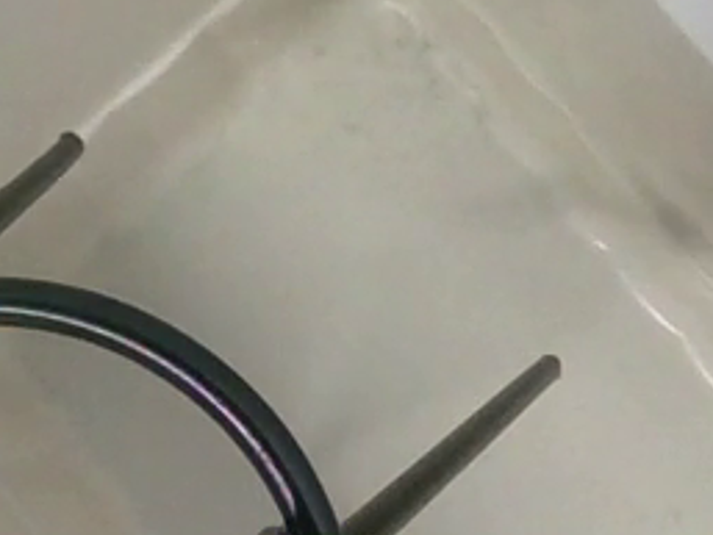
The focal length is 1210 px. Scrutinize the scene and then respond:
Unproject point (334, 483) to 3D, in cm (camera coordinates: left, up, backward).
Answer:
(0.6, -6.3, -34.8)

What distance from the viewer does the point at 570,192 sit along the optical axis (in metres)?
0.340

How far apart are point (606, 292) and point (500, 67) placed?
0.225 ft

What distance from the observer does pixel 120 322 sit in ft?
0.457

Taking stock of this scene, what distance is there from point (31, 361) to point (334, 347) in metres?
0.093

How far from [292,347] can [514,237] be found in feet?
0.236

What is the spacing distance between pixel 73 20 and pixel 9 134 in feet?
0.122

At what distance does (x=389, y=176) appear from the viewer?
13.96 inches

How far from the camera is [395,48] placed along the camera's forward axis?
0.358 m

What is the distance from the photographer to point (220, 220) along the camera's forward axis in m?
0.363

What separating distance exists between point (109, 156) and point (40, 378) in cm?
7.1

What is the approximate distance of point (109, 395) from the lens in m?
0.363

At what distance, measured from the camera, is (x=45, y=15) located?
0.916ft

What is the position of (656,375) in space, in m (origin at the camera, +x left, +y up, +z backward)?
(-0.084, -0.030, -0.333)

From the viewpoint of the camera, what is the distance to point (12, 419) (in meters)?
0.359

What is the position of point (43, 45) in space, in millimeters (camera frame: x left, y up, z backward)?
(72, 50, -288)

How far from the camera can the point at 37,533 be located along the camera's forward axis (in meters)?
0.327

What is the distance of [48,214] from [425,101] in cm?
11.7
